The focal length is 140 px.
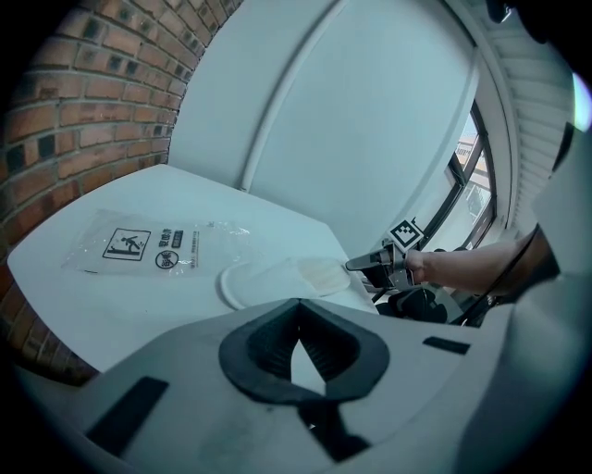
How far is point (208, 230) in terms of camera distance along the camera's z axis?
0.284m

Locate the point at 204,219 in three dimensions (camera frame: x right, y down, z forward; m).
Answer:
(-0.226, -0.035, 0.305)

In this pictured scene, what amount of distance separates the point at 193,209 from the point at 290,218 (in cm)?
34.2

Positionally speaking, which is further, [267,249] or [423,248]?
[423,248]

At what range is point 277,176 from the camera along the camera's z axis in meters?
0.603

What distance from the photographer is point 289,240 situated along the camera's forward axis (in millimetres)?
414

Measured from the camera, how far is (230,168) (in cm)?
55.0

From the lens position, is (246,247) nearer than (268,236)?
Yes

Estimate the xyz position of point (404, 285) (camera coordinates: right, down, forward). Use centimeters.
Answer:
(24.7, 11.9, 26.7)

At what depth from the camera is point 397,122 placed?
50.3cm

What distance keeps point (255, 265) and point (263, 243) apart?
3.12 inches

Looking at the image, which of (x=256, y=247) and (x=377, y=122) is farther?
(x=377, y=122)

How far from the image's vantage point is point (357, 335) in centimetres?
5.2

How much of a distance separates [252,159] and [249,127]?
13.7 centimetres

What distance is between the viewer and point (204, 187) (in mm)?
432

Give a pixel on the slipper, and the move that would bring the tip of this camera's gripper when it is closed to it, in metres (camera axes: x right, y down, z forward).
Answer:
(277,278), offset (-0.047, 0.034, 0.159)

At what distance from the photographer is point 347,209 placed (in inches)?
29.24

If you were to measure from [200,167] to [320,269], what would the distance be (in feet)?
2.154
